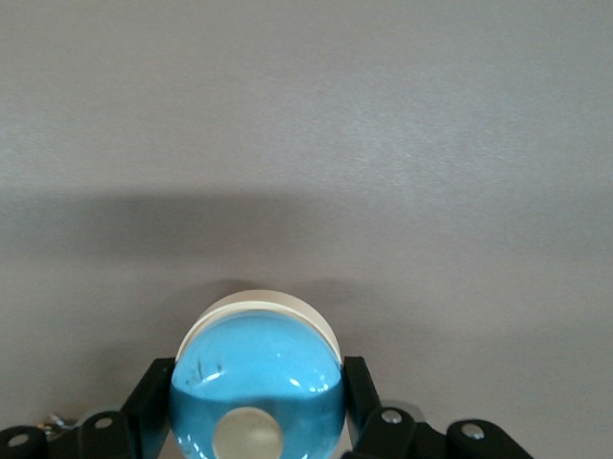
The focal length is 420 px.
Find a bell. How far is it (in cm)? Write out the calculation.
Position in the image: (257, 397)
Opposite edges: (171, 385), (344, 385)
Size in pixels = 344 - 171 = 173 px
Actual size ≈ 5.5 cm
Distance from the camera = focal length * actual size / size in pixels = 420 * 5.5 / 173 = 13.4 cm
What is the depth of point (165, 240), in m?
0.19
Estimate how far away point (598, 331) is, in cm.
19.2
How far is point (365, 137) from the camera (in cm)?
18.6
